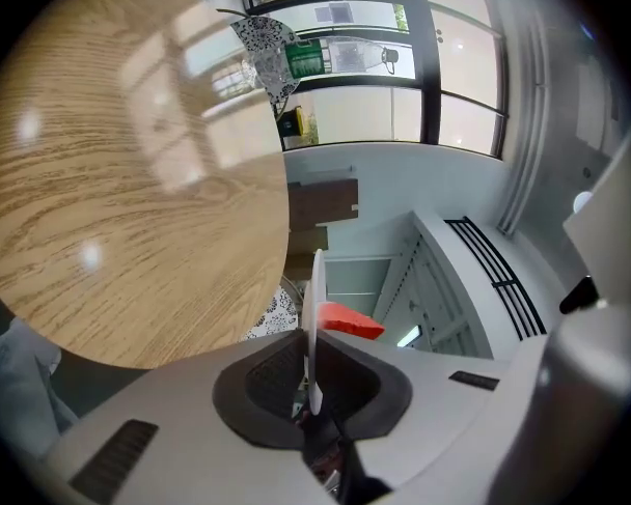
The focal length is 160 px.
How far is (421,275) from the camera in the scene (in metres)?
2.605

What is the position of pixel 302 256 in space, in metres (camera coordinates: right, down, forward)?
(-0.273, 0.087, 3.266)

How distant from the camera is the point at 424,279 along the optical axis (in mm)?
2498

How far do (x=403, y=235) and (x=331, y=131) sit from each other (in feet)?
7.363

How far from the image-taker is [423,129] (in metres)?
1.858

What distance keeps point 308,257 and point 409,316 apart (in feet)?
8.214

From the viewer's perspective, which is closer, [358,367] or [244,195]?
[358,367]

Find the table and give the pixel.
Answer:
(115, 196)

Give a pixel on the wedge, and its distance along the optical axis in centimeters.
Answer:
(349, 320), 11.8 centimeters

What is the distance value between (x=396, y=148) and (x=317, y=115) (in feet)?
4.229

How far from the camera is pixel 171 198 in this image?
99 millimetres

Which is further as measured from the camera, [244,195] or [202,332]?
[244,195]

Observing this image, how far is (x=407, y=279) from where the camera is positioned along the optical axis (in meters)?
3.211

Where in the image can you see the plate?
[312,310]

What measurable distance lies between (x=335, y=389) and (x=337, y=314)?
0.057 m

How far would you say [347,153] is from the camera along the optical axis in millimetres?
2037

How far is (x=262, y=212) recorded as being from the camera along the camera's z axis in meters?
0.284

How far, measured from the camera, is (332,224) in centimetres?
277.5

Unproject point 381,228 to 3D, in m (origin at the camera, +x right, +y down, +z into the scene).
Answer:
(1.211, -0.440, 2.752)

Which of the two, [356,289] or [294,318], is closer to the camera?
[294,318]
